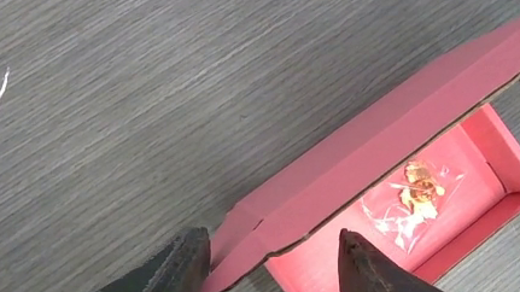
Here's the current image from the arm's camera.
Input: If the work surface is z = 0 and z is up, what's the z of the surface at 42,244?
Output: 0 millimeters
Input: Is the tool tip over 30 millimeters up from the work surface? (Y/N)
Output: Y
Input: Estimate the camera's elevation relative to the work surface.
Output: 229 millimeters
